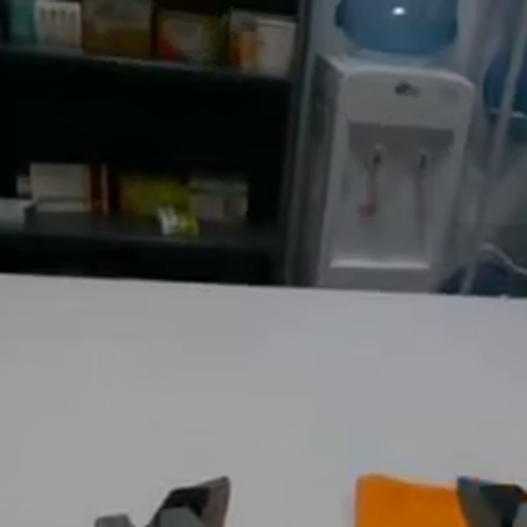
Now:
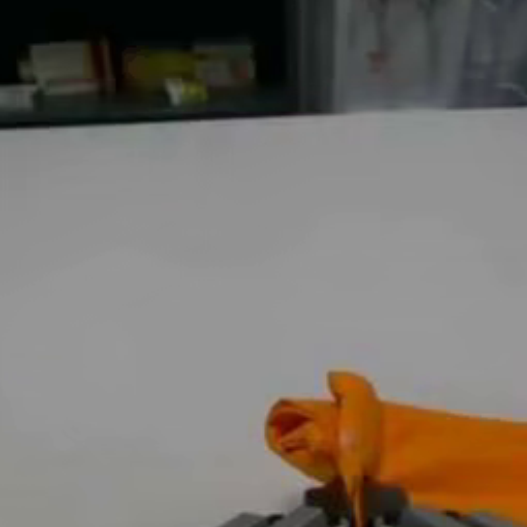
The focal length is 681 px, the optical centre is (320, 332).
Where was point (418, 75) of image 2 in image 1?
[405, 229]
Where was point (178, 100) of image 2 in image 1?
[169, 230]
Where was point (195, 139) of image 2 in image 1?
[183, 303]
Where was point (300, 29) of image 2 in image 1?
[295, 177]
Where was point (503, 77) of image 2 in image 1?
[485, 238]
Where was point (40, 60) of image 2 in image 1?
[37, 178]
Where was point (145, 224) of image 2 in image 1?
[121, 399]
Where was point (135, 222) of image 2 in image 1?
[110, 396]
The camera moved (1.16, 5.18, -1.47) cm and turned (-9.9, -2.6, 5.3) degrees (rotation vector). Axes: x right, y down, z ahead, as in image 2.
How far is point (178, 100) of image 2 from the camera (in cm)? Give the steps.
Same point in image 1: (169, 230)
Lens distortion: small
Without the rotation = (169, 230) rotated by (9.9, 2.6, -5.3) degrees = (181, 121)
Disparity in y = 121 - 100 = 21 px
Pixels from centre = 121 - 332 = -211 px
Depth = (focal length * move down - pixels from centre * move ahead) / disparity = (681 * 5.18 - (-211) * (-1.47)) / 21 = (3527.58 - 310.17) / 21 = 3217.41 / 21 = 153.2 cm
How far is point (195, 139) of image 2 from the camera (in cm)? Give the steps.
Same point in image 1: (183, 303)
Lens distortion: small
Without the rotation = (183, 303) rotated by (9.9, 2.6, -5.3) degrees = (205, 196)
Disparity in y = 196 - 139 = 57 px
Pixels from centre = 196 - 332 = -136 px
Depth = (focal length * move down - pixels from centre * move ahead) / disparity = (681 * 5.18 - (-136) * (-1.47)) / 57 = (3527.58 - 199.92) / 57 = 3327.66 / 57 = 58.4 cm
